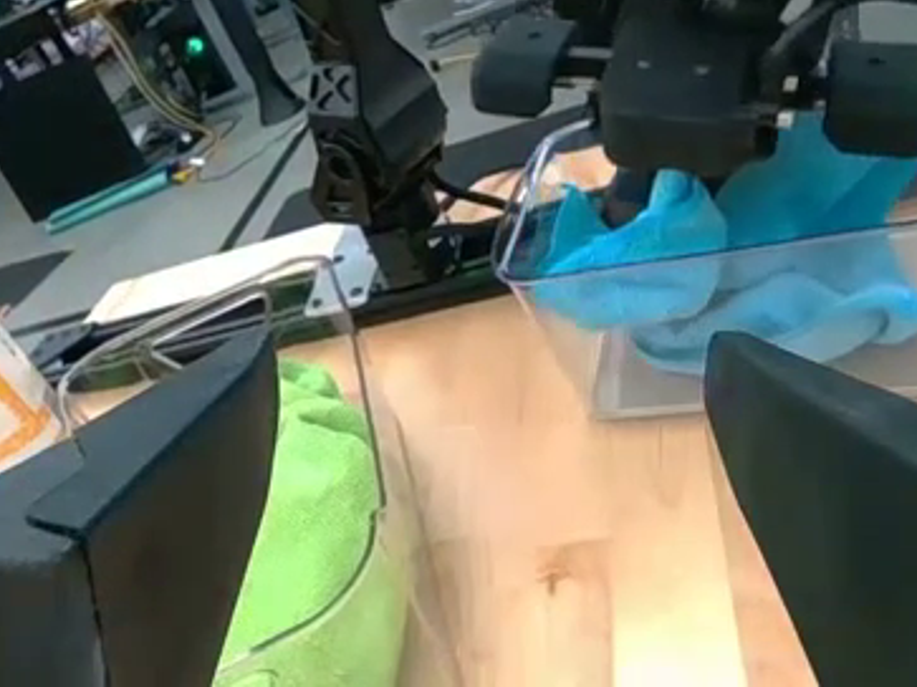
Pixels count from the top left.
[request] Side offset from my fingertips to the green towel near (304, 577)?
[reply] 5.6 cm to the left
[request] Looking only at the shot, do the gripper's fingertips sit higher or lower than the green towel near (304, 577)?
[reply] Higher
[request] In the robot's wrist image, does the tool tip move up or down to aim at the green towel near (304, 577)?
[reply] Down
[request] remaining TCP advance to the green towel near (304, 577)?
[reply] 15.9 cm
